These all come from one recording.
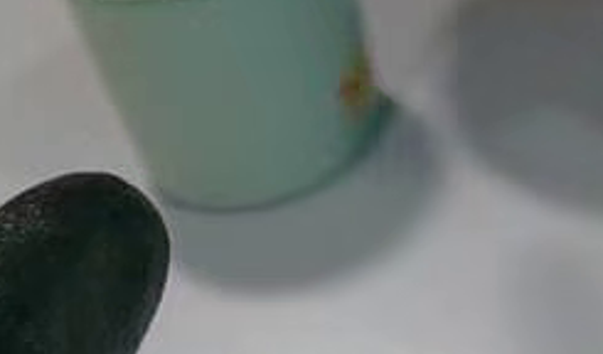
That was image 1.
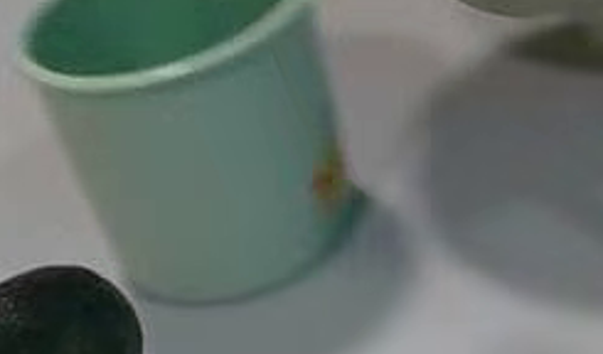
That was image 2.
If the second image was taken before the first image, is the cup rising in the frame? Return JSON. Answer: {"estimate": "yes"}
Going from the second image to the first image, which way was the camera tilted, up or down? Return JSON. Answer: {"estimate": "down"}
